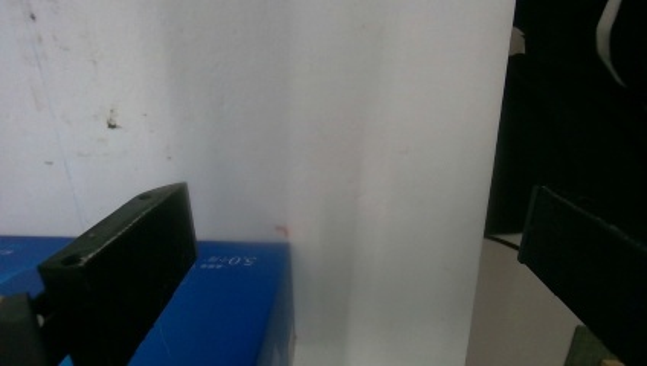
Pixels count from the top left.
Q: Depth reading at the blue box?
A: Roughly 17.3 centimeters from the viewpoint.
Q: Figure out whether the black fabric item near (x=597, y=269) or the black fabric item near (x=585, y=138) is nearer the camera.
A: That's the black fabric item near (x=597, y=269).
